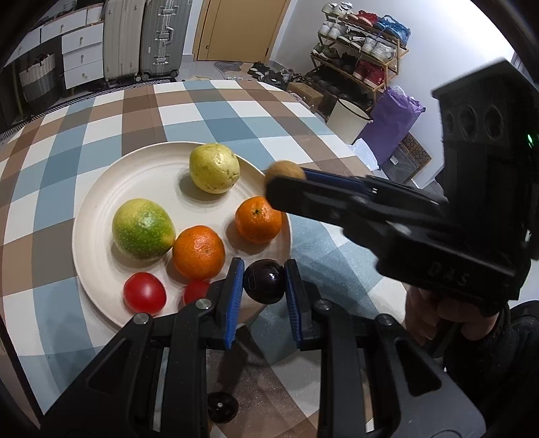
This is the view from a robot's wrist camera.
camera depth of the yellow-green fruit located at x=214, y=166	17.7 cm
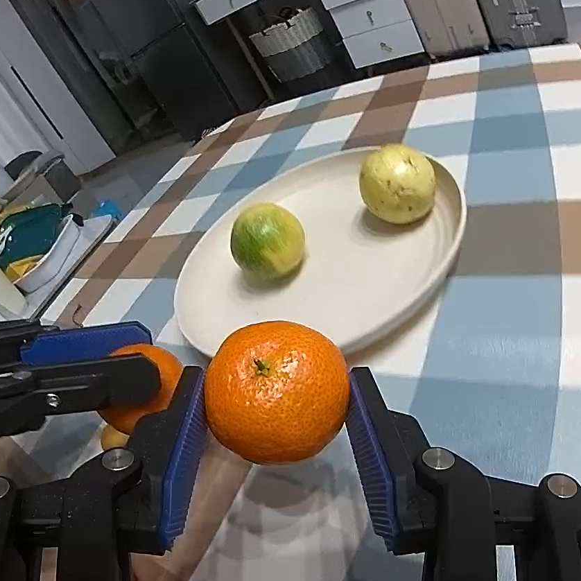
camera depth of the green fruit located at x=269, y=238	25.6 cm
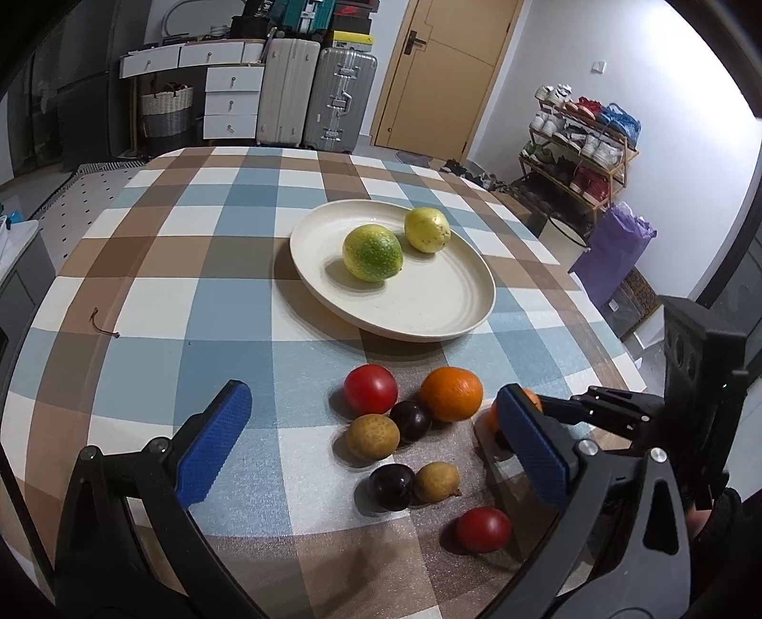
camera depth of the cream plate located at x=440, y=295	27.6 cm
